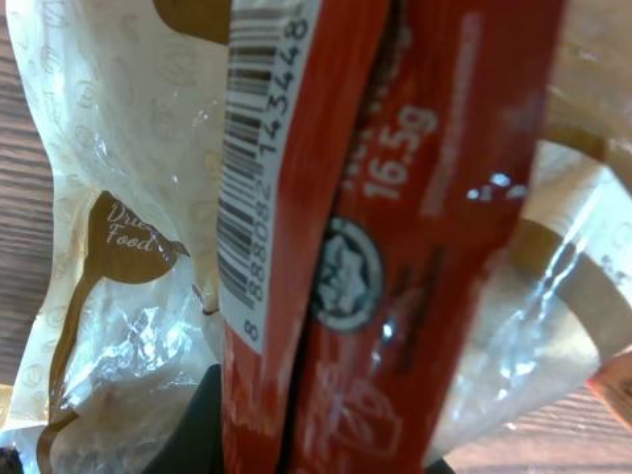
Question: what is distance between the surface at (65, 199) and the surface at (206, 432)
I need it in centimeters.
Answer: 7.8 cm

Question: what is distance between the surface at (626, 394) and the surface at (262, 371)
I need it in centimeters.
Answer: 9.7 cm

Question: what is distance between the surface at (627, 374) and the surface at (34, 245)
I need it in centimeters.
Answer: 15.9 cm

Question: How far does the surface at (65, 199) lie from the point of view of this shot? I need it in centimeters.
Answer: 10.9 cm

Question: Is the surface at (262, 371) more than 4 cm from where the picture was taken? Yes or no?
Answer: yes

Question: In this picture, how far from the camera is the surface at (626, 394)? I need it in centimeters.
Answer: 10.8 cm

